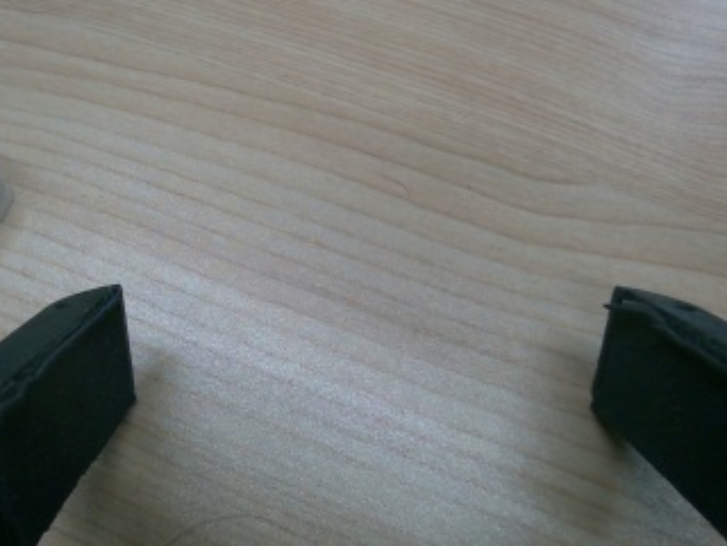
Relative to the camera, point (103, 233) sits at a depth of 11 centimetres.
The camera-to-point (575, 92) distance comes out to 14 centimetres.
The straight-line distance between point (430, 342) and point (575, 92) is 8 centimetres.
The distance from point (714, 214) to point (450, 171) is 6 centimetres.
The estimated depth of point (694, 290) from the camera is 11 centimetres.
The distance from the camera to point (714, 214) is 12 centimetres.
